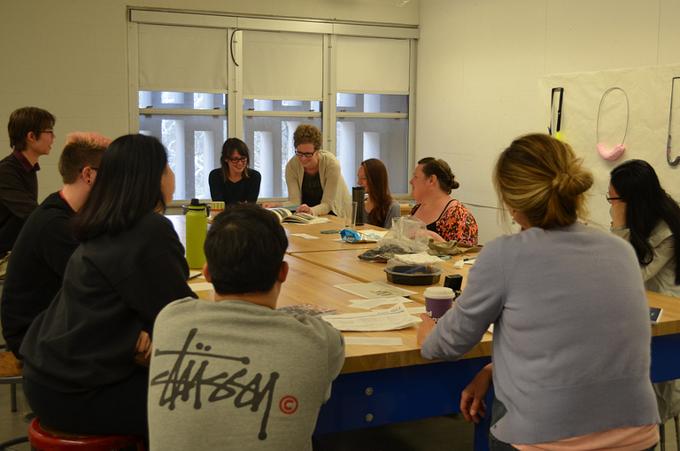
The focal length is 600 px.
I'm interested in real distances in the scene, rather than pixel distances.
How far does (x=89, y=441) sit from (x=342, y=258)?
1.59 m

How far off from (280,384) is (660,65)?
409cm

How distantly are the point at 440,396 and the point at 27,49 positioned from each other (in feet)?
17.9

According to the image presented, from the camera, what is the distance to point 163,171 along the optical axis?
1.61 metres

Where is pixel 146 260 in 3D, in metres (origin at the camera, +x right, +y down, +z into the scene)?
(-0.47, 0.08, 1.47)

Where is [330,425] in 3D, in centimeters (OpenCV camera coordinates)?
(-2, 49, 147)

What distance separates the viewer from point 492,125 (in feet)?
19.2

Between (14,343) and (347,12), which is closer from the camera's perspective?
(14,343)

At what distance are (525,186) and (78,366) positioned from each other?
1112 millimetres

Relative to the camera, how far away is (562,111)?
4.91 meters

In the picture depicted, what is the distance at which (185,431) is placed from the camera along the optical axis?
104 cm

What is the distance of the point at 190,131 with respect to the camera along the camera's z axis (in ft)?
20.5

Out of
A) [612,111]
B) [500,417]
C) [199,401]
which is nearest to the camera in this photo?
[199,401]

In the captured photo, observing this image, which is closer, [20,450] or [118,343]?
[118,343]

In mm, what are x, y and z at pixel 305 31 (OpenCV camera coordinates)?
(-365, -2079, 6473)

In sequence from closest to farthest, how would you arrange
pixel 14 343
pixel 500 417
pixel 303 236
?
pixel 500 417 < pixel 14 343 < pixel 303 236

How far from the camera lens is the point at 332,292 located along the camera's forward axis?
6.99 ft

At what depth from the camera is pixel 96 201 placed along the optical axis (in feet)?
4.98

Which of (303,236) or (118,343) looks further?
(303,236)

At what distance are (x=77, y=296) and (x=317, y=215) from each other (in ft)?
10.8

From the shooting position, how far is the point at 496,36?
574 centimetres

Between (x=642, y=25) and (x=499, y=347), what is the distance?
12.6ft

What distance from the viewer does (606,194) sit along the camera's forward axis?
454 centimetres
